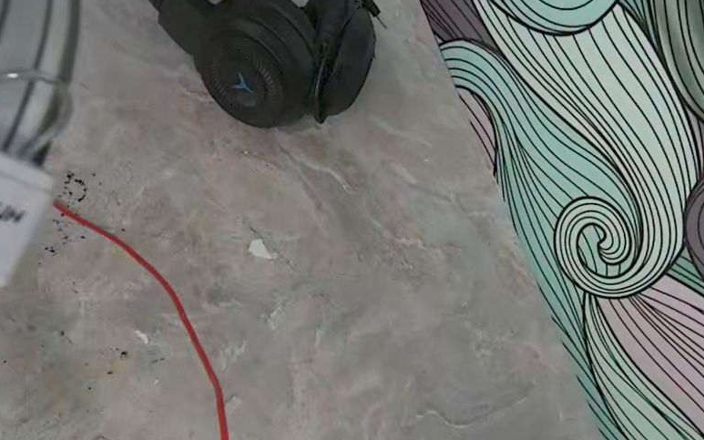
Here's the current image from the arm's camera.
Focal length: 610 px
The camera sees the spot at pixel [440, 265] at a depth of 63.3 centimeters.
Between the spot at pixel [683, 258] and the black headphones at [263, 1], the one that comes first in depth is the black headphones at [263, 1].
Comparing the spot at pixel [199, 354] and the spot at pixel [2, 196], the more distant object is the spot at pixel [199, 354].
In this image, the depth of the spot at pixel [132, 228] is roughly 48.6 centimeters.
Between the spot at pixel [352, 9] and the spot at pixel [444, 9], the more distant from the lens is the spot at pixel [444, 9].
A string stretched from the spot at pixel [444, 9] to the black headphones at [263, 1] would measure 31.4 centimeters.
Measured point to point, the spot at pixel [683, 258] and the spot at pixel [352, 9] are 39.5 centimeters apart.
